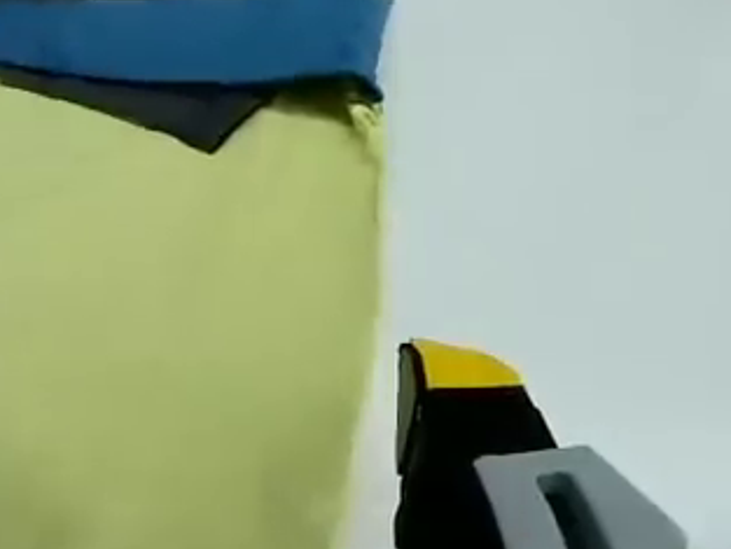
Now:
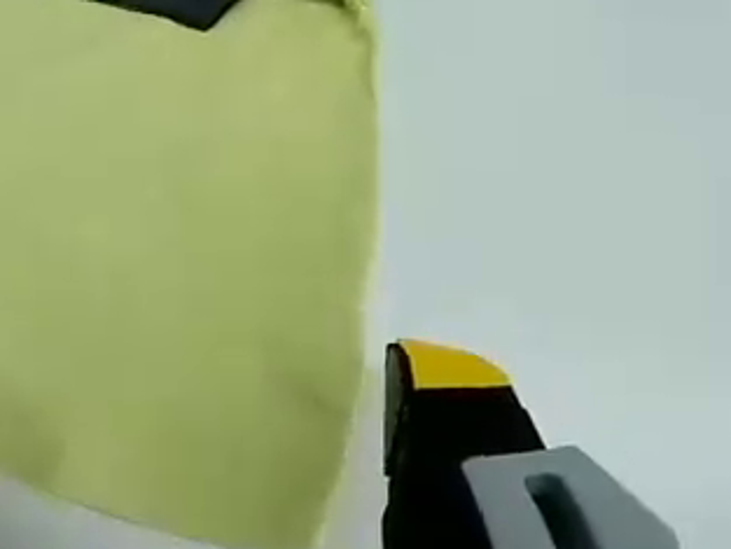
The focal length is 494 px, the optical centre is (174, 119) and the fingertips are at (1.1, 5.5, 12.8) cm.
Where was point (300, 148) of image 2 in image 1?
[301, 288]
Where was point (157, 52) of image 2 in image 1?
[161, 175]
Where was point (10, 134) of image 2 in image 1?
[11, 256]
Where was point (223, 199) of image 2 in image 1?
[221, 340]
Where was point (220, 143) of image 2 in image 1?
[221, 281]
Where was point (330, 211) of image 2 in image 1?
[328, 352]
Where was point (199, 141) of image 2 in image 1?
[200, 278]
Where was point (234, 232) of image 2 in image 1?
[232, 373]
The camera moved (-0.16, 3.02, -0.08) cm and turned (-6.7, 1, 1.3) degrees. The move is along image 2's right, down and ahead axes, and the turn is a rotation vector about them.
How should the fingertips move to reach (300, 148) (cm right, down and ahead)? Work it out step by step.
Same point in image 1: (301, 288)
Lens distortion: too large to triangulate
Depth ≈ 17.7 cm
Right of the camera = (x - centre x) · depth / focal length = (300 - 174) · 17.7 / 494 = 4.5 cm
Down from the camera = (y - centre y) · depth / focal length = (148 - 119) · 17.7 / 494 = 1.0 cm
From the fingertips = (right, down, depth) - fingertips = (4.5, 1.0, 17.7) - (1.1, 5.5, 12.8) = (3.4, -4.5, 4.9) cm
If I closed now, would that point be between the fingertips? no
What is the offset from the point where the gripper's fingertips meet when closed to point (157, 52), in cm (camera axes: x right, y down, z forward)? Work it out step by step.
Same point in image 1: (161, 175)
Lens distortion: small
With the camera's turn undone = (161, 175) rotated by (6.7, -1, -1.3) degrees = (153, 117)
Shift in y = 117 - 52 = 65 px
Pixels from centre = 117 - 119 = -2 px
Depth = (focal length · move down - pixels from centre · move ahead) / shift = (494 · 3.02 - (-2) · (-0.08)) / 65 = (1491.88 - 0.16) / 65 = 1491.72 / 65 = 22.9 cm
Right of the camera = (x - centre x) · depth / focal length = (157 - 174) · 22.9 / 494 = -0.8 cm
Down from the camera = (y - centre y) · depth / focal length = (52 - 119) · 22.9 / 494 = -3.1 cm
From the fingertips = (right, down, depth) - fingertips = (-0.8, -3.1, 22.9) - (1.1, 5.5, 12.8) = (-1.9, -8.6, 10.1) cm
If I closed now, would that point be between the fingertips? no
